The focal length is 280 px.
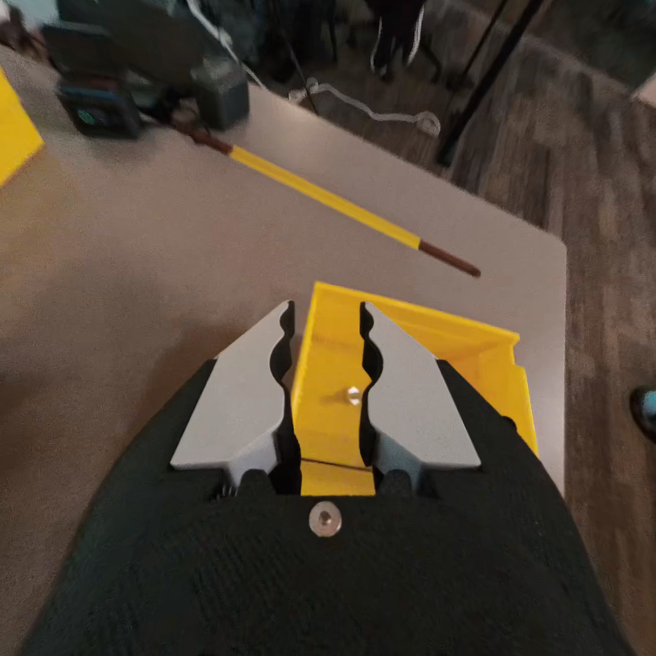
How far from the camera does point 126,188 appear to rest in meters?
0.362

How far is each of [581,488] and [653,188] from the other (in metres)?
2.330

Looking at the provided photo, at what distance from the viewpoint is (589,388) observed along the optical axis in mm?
1228

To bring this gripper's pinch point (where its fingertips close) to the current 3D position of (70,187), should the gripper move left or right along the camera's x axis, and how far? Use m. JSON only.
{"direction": "left", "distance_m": 0.324}

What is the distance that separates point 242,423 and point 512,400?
0.894 ft

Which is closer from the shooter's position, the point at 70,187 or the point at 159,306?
the point at 159,306

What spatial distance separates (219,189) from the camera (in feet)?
1.291

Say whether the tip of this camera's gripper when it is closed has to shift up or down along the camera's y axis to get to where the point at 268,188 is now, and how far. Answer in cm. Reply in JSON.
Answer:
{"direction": "up", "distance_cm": 19.6}

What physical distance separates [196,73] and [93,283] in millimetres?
323

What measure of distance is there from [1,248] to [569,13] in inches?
197.82

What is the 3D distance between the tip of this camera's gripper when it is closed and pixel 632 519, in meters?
1.633

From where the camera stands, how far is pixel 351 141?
0.489 meters

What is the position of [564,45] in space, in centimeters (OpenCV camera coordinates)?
(224.2, -267.5, 260.4)

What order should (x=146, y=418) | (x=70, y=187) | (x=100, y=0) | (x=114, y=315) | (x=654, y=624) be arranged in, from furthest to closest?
(x=654, y=624), (x=100, y=0), (x=70, y=187), (x=114, y=315), (x=146, y=418)

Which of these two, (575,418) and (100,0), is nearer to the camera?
(100,0)

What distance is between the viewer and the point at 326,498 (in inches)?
2.10

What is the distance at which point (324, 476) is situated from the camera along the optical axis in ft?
0.937

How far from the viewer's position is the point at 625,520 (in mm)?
1035

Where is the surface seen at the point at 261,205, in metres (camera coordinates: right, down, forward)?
(-0.096, -0.178, 0.398)

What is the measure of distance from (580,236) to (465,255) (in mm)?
1760

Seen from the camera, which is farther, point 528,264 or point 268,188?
point 528,264

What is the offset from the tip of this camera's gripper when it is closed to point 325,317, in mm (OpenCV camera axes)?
(-3, 2, 140)

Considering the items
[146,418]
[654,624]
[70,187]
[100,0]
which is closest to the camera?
[146,418]

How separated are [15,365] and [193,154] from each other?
1.111 feet

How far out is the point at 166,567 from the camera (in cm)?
4.4

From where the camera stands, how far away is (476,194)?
1.561 metres

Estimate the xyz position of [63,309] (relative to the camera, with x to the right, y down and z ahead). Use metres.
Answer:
(-0.282, -0.019, 0.294)
